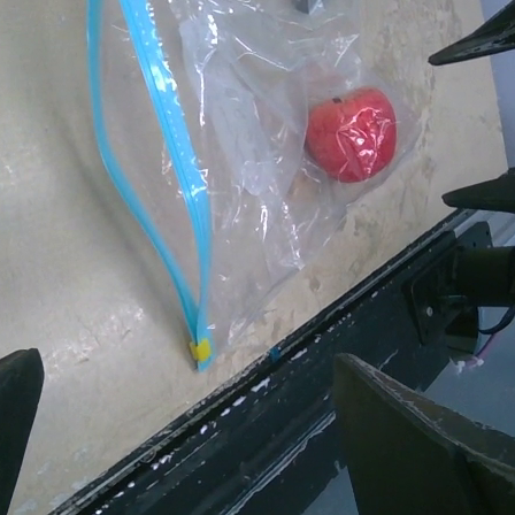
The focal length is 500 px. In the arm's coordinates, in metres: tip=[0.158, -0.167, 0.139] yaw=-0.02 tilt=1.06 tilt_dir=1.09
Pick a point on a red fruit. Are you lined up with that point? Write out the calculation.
Red fruit: at (351, 138)
Going straight down, the gripper lands at: (28, 336)
Offset right in the image: about 0.207 m
Offset up in the image: about 0.136 m
Image right, in the arm's axes = (cos(yaw), sin(yaw)) = (cos(-0.02), sin(-0.02)) = (1.000, -0.020)
Image up, in the arm's axes = (-sin(yaw), cos(yaw)) = (0.020, 1.000)
Move = offset right * image right + offset up * image up = 0.207 * (1.000, -0.020) + 0.136 * (0.020, 1.000) = (0.210, 0.132) m
Goal = tip + move = (0.158, -0.167) + (0.210, 0.132) = (0.368, -0.035) m
Distance to move = sqrt(0.210^2 + 0.132^2) = 0.248 m
Lined up (within 0.02 m)? 0.248 >= 0.02, so no
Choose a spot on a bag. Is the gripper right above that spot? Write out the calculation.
Bag: at (283, 132)
Going straight down, the gripper lands at: (28, 336)
Offset right in the image: about 0.186 m
Offset up in the image: about 0.148 m
Image right, in the arm's axes = (cos(yaw), sin(yaw)) = (cos(-0.02), sin(-0.02)) = (1.000, -0.020)
Image up, in the arm's axes = (-sin(yaw), cos(yaw)) = (0.020, 1.000)
Move = offset right * image right + offset up * image up = 0.186 * (1.000, -0.020) + 0.148 * (0.020, 1.000) = (0.189, 0.144) m
Goal = tip + move = (0.158, -0.167) + (0.189, 0.144) = (0.347, -0.023) m
Distance to move = sqrt(0.189^2 + 0.144^2) = 0.238 m
Lined up (within 0.02 m)? 0.238 >= 0.02, so no
